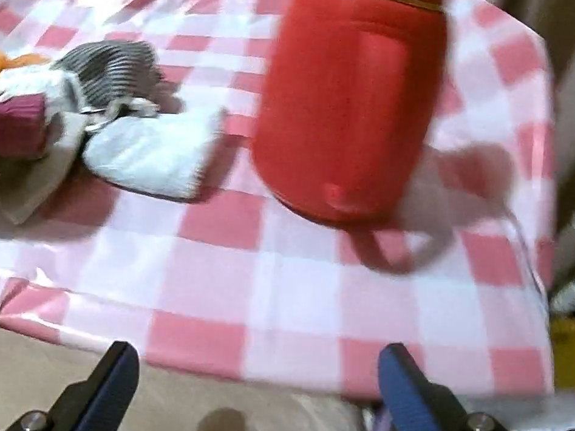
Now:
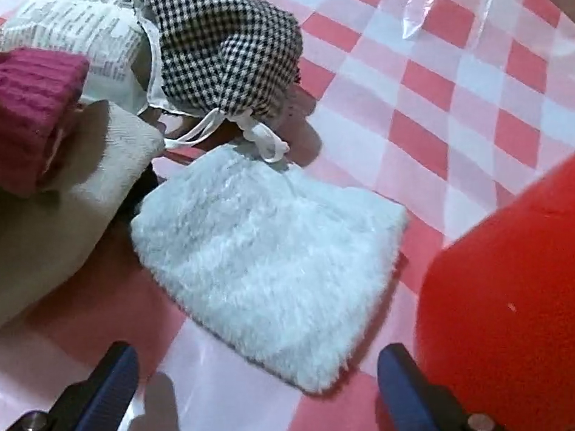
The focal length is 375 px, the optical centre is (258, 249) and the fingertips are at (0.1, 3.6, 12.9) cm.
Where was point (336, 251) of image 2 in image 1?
[186, 136]
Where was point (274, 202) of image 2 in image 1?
[154, 129]
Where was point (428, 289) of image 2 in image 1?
[253, 142]
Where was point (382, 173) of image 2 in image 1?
[226, 105]
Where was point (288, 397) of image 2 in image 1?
[179, 207]
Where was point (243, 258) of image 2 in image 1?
[140, 153]
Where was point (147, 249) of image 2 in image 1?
[93, 161]
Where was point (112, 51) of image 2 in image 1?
[54, 93]
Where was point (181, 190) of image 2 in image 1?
[104, 134]
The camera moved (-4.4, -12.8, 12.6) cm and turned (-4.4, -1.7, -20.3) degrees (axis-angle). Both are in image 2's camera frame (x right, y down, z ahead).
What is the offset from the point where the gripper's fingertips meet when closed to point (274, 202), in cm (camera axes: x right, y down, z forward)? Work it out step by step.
Match in image 1: (154, 129)
Lens distortion: too large to triangulate
Depth ≈ 16.8 cm
Right of the camera = (x - centre x) * depth / focal length = (274 - 258) * 16.8 / 375 = 0.7 cm
Down from the camera = (y - centre y) * depth / focal length = (202 - 249) * 16.8 / 375 = -2.1 cm
Offset = (right, down, depth) - fingertips = (0.7, -2.1, 16.8) - (0.1, 3.6, 12.9) = (0.6, -5.7, 3.9) cm
Between the fingers? no
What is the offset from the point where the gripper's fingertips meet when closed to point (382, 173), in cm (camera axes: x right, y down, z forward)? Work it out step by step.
Match in image 1: (226, 105)
Lens distortion: too large to triangulate
Depth ≈ 23.1 cm
Right of the camera ≈ 8.1 cm
Down from the camera ≈ -5.0 cm
Offset = (right, down, depth) - fingertips = (8.1, -5.0, 23.1) - (0.1, 3.6, 12.9) = (8.0, -8.6, 10.2) cm
Between the fingers? no
